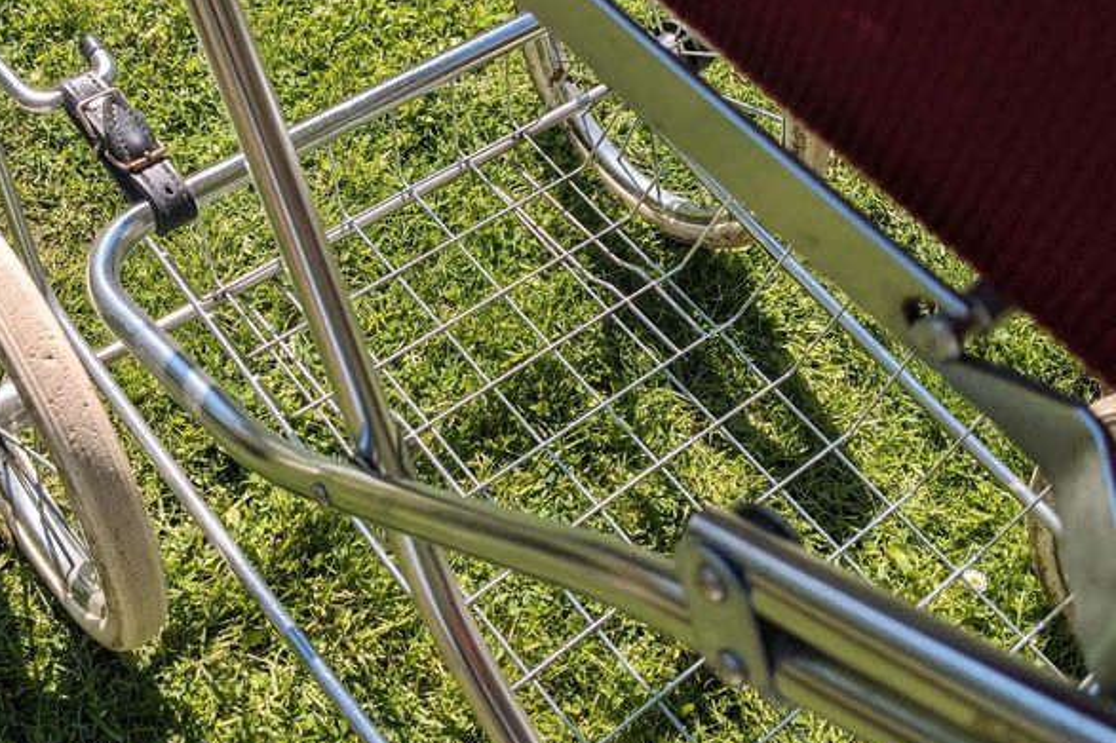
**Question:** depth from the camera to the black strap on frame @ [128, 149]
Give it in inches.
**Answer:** 49.3

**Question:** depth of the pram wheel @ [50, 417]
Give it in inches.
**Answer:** 46.8

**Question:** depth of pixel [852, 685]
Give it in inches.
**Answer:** 29.8

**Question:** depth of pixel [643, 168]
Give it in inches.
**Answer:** 60.8

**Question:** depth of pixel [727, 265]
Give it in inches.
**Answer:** 60.5

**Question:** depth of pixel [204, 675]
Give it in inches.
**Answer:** 54.1

